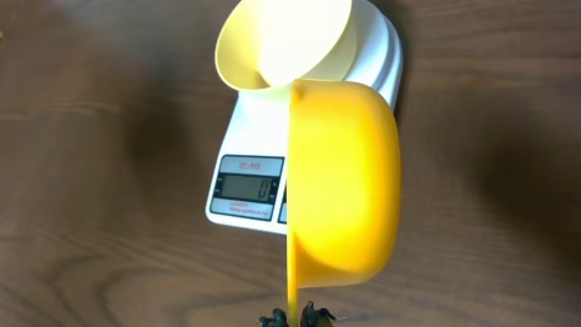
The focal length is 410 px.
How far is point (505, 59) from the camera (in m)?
0.304
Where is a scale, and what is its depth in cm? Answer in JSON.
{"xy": [246, 202], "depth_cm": 34.6}
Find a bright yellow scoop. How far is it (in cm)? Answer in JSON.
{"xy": [343, 159], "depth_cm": 9.7}
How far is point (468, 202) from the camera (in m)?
0.278
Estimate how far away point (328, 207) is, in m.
0.096
